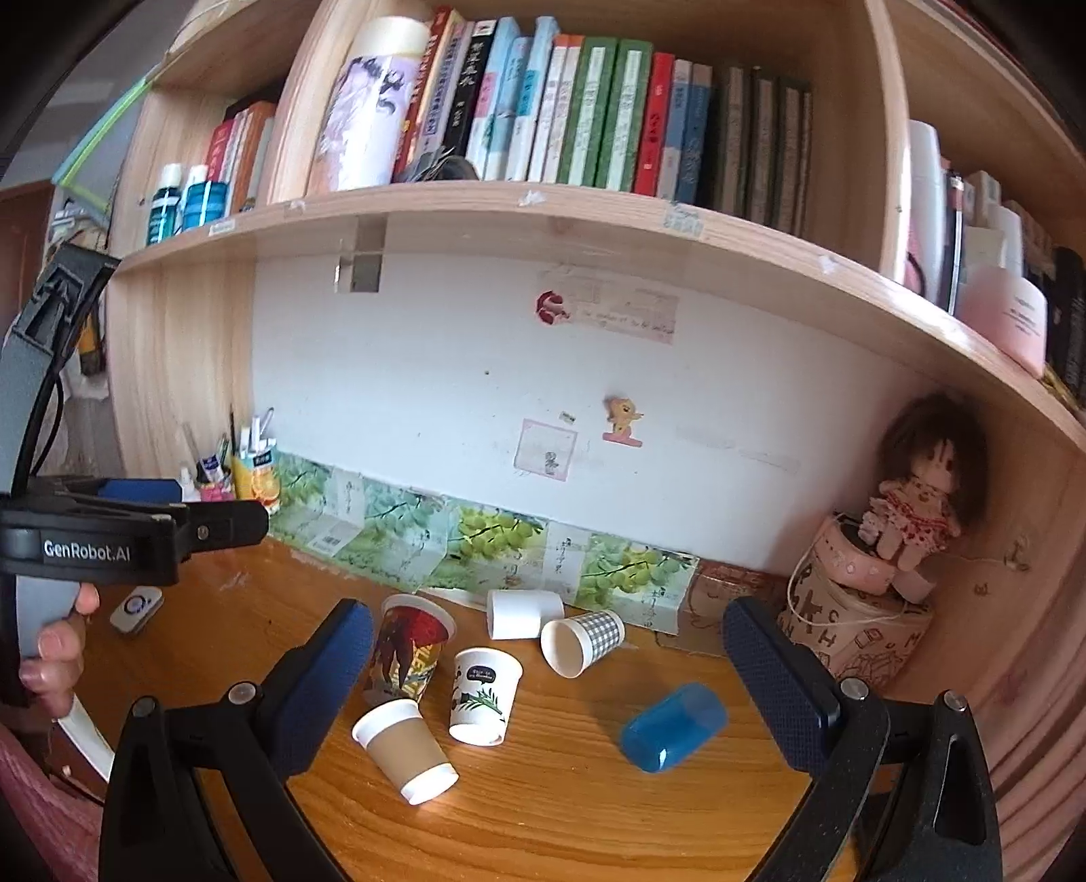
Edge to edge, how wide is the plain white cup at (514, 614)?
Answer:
6 cm
